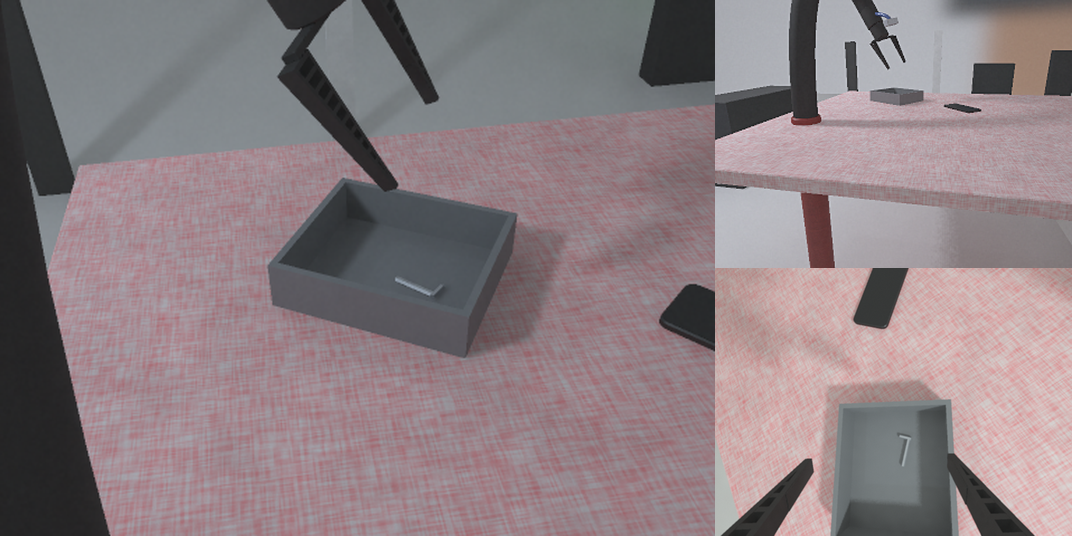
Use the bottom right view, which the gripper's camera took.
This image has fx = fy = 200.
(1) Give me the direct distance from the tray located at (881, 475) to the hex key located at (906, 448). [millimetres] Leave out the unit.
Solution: 57
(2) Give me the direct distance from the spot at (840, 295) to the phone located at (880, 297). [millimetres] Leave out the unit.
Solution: 90
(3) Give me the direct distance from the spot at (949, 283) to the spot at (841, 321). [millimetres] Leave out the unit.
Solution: 208
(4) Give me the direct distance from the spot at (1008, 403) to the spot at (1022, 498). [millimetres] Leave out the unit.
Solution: 128
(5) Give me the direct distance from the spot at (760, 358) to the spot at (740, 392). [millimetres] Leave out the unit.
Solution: 79
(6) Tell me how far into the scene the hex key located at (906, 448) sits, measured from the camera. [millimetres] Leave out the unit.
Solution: 299
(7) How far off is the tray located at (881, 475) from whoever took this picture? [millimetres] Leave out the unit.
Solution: 304
